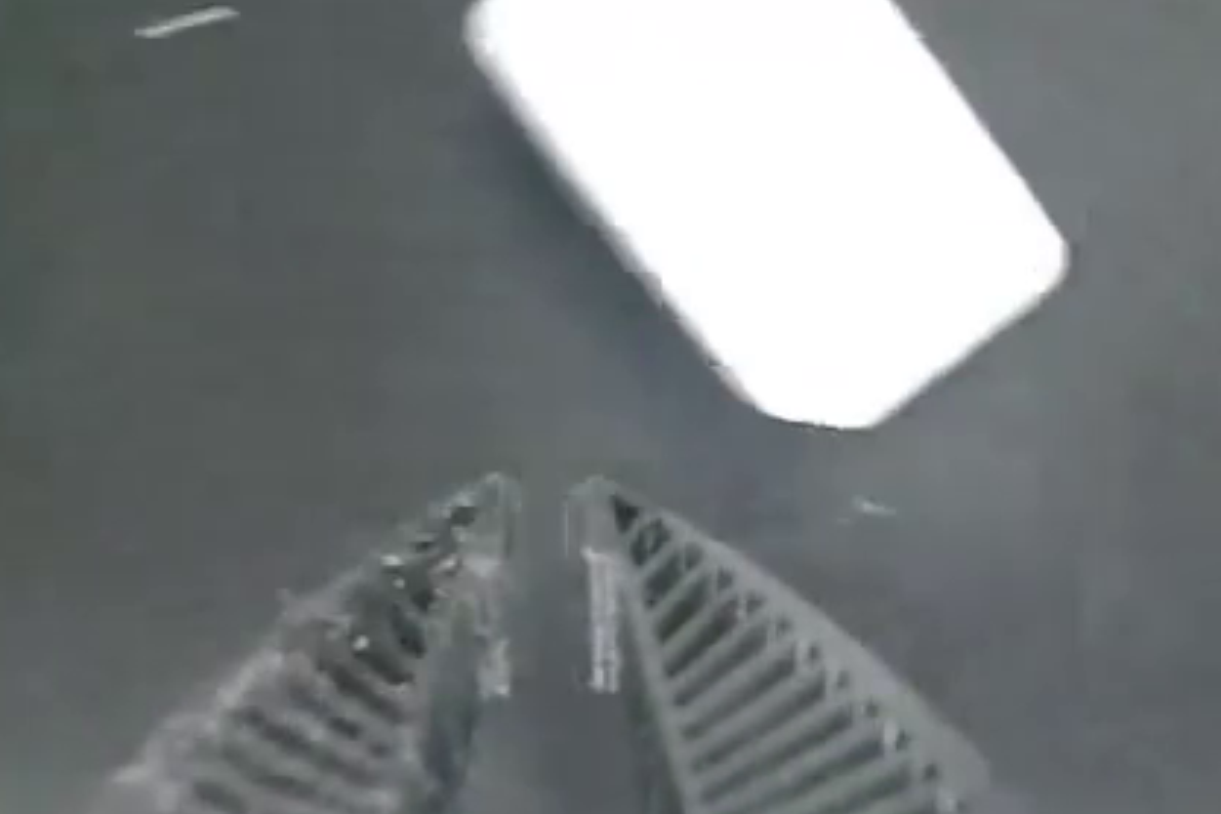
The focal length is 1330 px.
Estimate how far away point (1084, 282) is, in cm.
15.0
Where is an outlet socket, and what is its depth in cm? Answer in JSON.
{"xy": [765, 133], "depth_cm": 13.3}
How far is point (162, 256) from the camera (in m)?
0.140
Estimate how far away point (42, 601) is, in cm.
14.5
